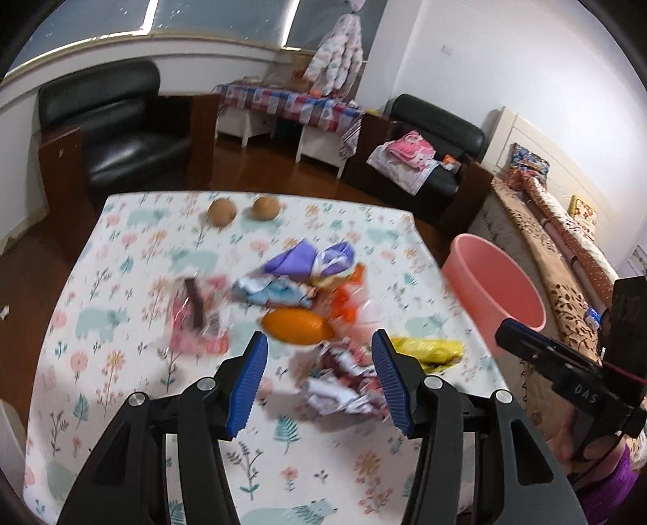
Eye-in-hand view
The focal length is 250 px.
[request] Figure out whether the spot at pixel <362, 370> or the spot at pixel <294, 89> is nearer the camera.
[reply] The spot at pixel <362, 370>.
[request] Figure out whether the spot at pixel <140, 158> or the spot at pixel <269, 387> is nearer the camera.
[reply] The spot at pixel <269, 387>.
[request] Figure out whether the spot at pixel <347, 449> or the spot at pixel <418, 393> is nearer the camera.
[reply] The spot at pixel <418, 393>.
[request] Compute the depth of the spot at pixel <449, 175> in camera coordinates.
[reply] 1381 mm.
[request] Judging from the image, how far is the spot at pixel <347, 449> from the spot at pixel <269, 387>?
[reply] 80 mm.
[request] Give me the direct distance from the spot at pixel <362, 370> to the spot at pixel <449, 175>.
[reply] 1615 mm.
